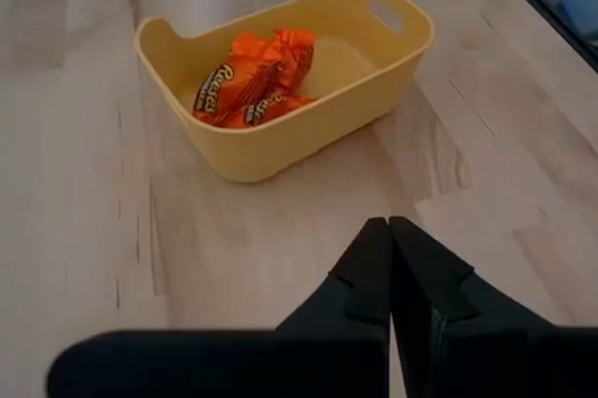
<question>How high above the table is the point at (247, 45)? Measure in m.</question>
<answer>0.041 m</answer>
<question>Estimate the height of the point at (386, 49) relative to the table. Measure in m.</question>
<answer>0.025 m</answer>
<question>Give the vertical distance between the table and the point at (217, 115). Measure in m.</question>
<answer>0.025 m</answer>
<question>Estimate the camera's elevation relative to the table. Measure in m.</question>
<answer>0.209 m</answer>
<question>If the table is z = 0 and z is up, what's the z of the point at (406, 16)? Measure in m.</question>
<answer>0.055 m</answer>
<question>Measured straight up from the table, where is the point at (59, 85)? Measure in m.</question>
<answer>0.000 m</answer>
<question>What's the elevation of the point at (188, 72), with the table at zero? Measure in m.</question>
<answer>0.018 m</answer>
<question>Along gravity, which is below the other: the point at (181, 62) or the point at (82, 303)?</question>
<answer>The point at (82, 303)</answer>
